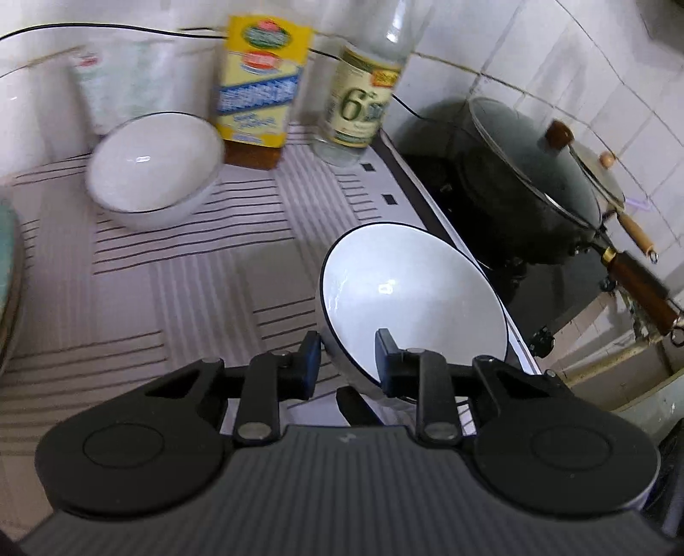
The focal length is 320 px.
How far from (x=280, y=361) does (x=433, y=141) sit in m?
0.466

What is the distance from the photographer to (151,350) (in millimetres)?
199

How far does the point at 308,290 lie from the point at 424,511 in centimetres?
23.5

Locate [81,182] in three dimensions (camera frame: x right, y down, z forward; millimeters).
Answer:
(-265, -84, 236)

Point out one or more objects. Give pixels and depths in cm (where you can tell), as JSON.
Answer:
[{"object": "yellow-labelled bottle", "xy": [261, 81], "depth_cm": 23.1}, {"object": "white ribbed bowl", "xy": [411, 291], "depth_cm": 20.3}, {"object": "black lidded pot", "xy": [535, 184]}, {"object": "clear bottle", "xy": [364, 94]}]

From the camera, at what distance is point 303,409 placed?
21.5cm

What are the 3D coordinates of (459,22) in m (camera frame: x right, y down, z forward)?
(0.145, -0.307, 0.300)

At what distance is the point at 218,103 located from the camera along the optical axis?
23.9 centimetres

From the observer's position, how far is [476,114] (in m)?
0.354

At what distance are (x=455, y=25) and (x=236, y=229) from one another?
361 mm

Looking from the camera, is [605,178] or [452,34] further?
[605,178]

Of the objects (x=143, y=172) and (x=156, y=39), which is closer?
(x=156, y=39)

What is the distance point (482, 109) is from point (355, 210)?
0.762 feet

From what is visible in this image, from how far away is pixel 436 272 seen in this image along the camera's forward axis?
203mm

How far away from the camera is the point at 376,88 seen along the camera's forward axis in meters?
0.269

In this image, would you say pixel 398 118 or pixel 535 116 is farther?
pixel 535 116

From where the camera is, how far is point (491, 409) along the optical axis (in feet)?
0.220

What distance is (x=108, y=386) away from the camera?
6.77 inches
